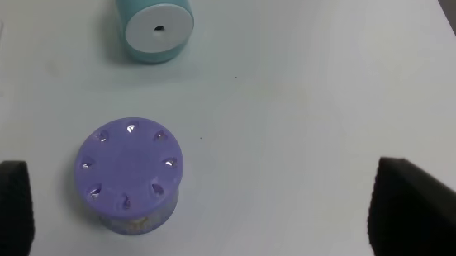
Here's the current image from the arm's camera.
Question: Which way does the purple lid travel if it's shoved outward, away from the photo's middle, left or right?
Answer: left

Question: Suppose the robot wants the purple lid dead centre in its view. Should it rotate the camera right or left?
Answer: left

